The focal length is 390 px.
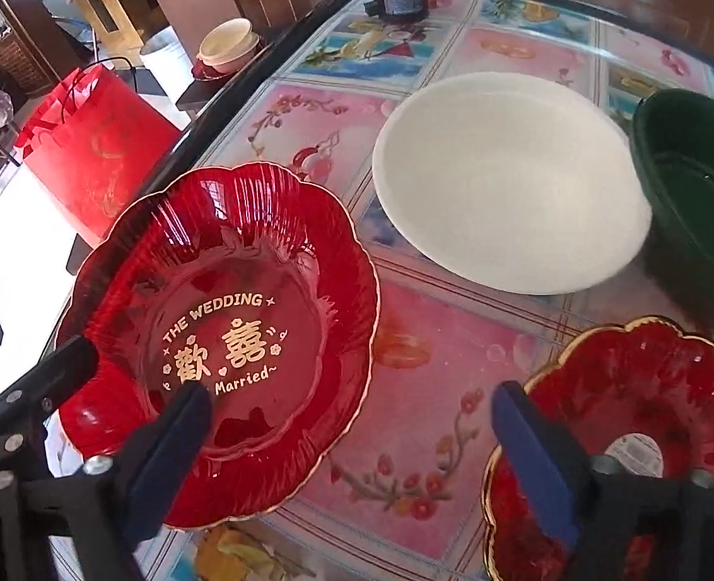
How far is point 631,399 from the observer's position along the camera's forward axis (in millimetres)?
160

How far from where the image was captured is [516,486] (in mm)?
148

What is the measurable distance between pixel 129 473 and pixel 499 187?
9.20 inches

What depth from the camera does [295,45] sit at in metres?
0.351

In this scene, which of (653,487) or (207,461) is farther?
(207,461)

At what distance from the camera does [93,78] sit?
40.4 centimetres

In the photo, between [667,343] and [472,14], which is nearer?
[667,343]

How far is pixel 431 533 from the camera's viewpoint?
15.9cm

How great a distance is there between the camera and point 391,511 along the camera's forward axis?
167 millimetres

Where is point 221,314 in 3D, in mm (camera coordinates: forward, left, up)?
(228, 83, -15)

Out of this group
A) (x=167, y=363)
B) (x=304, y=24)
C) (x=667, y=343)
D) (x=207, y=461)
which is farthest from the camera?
(x=304, y=24)

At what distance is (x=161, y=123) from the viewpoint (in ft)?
1.806

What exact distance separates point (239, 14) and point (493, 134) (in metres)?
1.280

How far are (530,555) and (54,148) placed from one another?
619 mm

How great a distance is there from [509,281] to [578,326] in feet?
0.242

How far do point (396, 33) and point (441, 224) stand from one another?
0.814 ft

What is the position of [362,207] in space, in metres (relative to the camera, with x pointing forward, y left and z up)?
(0.242, -0.003, 0.052)

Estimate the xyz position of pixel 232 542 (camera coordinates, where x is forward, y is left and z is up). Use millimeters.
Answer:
(169, 66, -136)

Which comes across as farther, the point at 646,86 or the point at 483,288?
the point at 646,86

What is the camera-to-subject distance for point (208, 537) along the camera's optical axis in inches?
6.78

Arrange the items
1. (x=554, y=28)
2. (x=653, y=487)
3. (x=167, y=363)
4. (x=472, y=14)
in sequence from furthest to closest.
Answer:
(x=472, y=14), (x=554, y=28), (x=167, y=363), (x=653, y=487)

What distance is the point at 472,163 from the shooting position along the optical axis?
0.748 feet

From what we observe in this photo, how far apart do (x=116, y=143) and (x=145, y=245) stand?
326 mm
